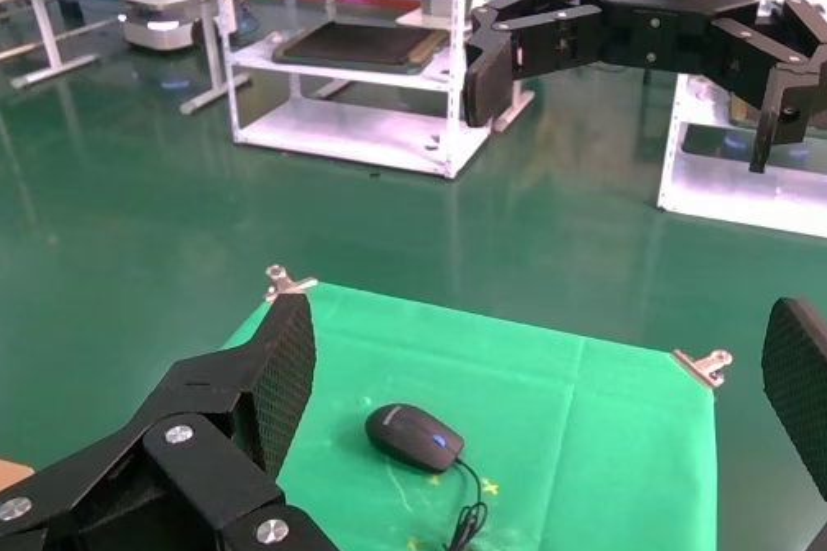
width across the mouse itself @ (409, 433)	0.054 metres
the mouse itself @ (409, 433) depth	0.729 metres
